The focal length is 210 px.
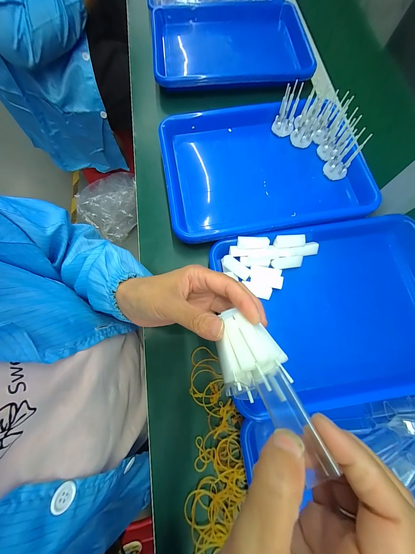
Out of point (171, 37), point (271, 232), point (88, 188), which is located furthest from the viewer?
point (88, 188)

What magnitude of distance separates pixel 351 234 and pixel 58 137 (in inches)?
42.91

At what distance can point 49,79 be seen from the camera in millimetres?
653

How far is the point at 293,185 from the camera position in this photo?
37.9 cm

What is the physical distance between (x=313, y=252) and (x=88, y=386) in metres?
0.354

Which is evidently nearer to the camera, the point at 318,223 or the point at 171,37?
the point at 318,223

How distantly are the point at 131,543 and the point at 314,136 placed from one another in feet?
3.069

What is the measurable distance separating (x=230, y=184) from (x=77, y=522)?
0.455 metres

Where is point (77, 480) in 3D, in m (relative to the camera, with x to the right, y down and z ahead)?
(-0.118, 0.184, 0.193)

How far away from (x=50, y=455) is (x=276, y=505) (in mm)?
194

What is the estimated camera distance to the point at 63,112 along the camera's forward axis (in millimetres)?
724

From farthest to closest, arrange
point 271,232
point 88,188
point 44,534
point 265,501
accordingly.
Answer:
point 88,188 → point 271,232 → point 44,534 → point 265,501

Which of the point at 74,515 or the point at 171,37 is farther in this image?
the point at 171,37

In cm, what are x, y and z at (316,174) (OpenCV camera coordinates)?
(19.5, -18.4, 38.3)

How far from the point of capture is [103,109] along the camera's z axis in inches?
28.91

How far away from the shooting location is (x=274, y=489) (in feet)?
0.311

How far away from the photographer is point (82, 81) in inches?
26.77

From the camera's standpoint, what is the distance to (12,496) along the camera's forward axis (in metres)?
0.156

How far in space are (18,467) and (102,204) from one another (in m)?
1.003

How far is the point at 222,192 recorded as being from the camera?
37.6 cm

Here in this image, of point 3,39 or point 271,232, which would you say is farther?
point 3,39

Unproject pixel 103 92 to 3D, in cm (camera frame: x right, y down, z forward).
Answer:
(-36.7, -65.0, 75.4)

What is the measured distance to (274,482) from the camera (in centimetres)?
9.7
